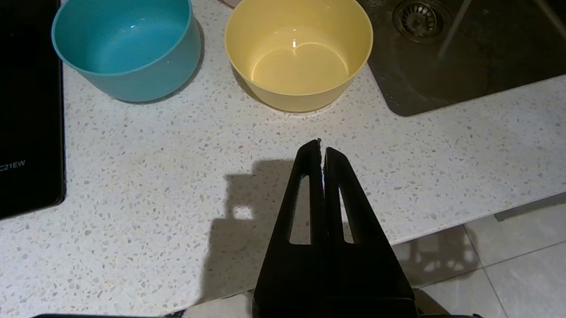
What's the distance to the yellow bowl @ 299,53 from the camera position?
31.2 cm.
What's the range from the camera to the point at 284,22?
31.7 cm.
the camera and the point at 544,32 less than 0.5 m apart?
Yes.
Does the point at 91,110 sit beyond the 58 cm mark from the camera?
No.
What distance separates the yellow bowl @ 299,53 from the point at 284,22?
3.6 cm.
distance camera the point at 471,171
26.1 cm.
